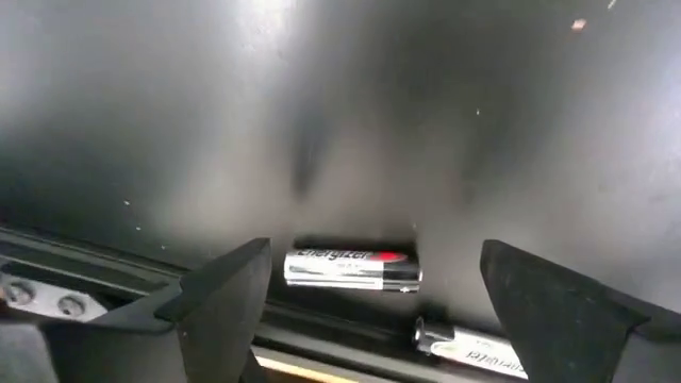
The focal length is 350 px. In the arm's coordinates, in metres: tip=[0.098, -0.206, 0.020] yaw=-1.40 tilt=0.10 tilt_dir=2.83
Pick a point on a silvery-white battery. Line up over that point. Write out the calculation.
Silvery-white battery: at (346, 269)
Going straight down, the gripper lands at: (373, 218)
Gap right in the picture ≈ -0.009 m
Gap up in the picture ≈ -0.014 m
Picture right, in the arm's axes = (cos(yaw), sin(yaw)) = (cos(-1.40), sin(-1.40)) = (0.170, -0.985)
Picture up, in the arm's axes = (-sin(yaw), cos(yaw)) = (0.985, 0.170)
Move = gap right × picture right + gap up × picture up = -0.009 × (0.170, -0.985) + (-0.014) × (0.985, 0.170) = (-0.015, 0.006) m
Target = tip + move = (0.098, -0.206) + (-0.015, 0.006) = (0.083, -0.200) m
Length of the move = √((-0.015)² + 0.006²) = 0.016 m
Lined up before the move (within 0.02 m)? 0.016 < 0.02, so yes
